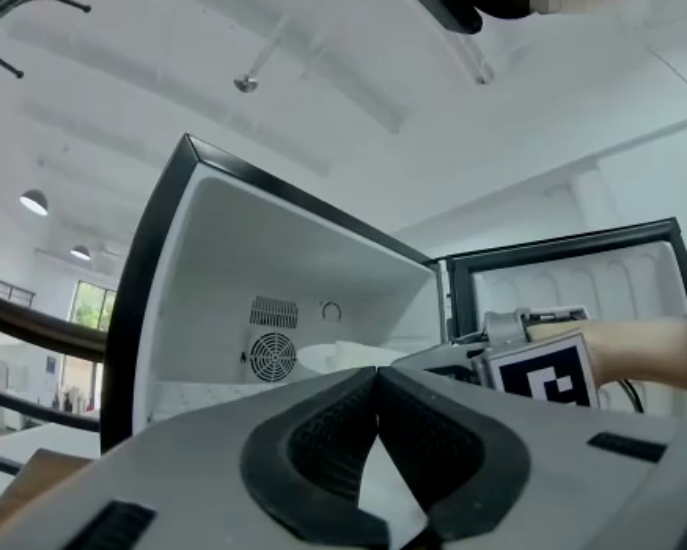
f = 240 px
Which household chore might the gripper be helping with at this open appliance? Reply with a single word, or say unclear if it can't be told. Unclear
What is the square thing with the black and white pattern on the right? It is a printed visual marker, like the tags that cameras use for tracking.
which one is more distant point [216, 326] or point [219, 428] Point [216, 326].
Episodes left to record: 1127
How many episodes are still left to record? There are 1127 episodes left to record.
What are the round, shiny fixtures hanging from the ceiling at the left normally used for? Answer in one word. Lighting
